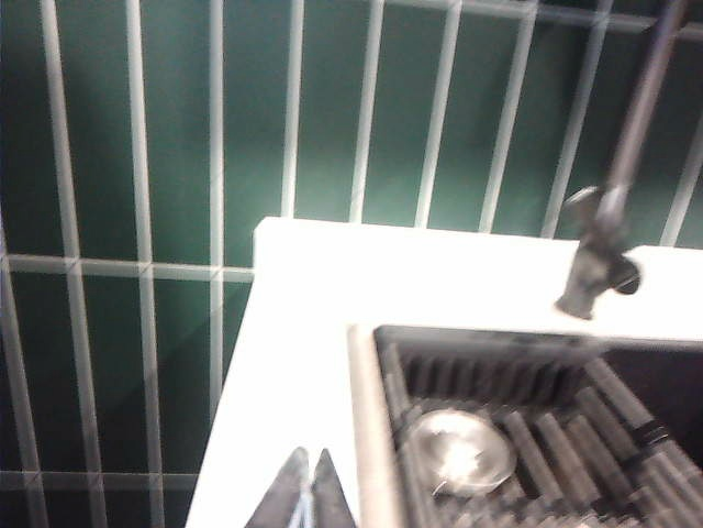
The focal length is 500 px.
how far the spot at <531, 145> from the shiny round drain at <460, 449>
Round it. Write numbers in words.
Thirty-four centimetres

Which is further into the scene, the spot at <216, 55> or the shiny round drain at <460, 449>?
The spot at <216, 55>

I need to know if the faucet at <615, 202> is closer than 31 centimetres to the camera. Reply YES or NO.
NO

